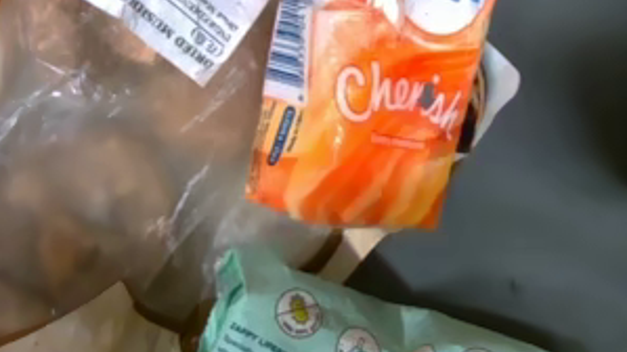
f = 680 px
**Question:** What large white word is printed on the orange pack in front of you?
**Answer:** Cherish

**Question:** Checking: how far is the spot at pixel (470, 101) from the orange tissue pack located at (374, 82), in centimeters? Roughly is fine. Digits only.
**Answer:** 4

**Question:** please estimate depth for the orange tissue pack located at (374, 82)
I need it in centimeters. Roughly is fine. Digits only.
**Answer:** 16

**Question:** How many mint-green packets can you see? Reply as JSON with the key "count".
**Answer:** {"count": 1}

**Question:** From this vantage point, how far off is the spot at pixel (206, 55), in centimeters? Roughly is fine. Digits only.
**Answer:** 17

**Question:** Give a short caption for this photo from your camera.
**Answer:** Assorted packaged goods seen close up

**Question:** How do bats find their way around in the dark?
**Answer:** Most bats use echolocation, making high-pitched sounds and listening for the echoes.

